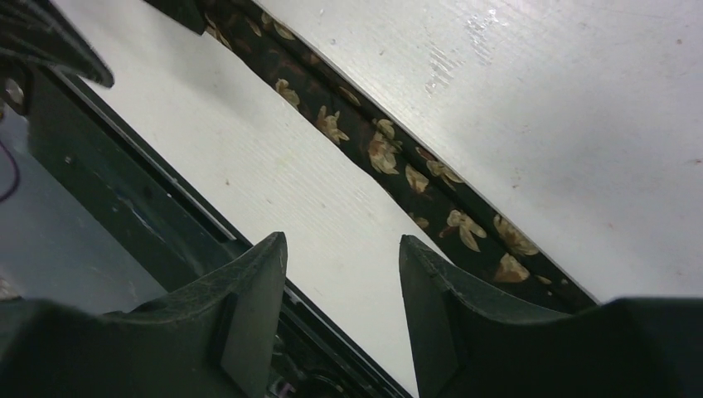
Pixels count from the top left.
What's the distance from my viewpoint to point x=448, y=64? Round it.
Around 23 centimeters
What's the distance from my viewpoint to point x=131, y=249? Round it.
Around 46 centimeters
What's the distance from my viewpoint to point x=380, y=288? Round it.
Around 31 centimeters
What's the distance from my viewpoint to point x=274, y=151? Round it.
Around 31 centimeters
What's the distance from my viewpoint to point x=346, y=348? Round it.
Around 35 centimeters
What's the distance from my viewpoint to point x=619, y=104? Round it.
Around 20 centimeters
